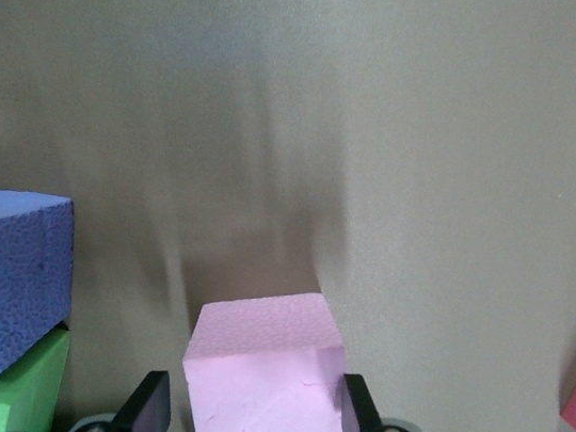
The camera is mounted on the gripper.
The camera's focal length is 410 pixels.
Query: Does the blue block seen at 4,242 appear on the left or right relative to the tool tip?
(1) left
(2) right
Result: (1) left
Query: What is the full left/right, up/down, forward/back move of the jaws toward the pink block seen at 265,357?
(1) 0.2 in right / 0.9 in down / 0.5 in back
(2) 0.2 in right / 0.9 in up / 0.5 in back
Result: (2) 0.2 in right / 0.9 in up / 0.5 in back
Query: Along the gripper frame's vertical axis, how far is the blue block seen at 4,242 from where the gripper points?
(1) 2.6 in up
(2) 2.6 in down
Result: (1) 2.6 in up
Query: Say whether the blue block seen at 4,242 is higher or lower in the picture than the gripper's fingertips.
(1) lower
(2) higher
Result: (2) higher
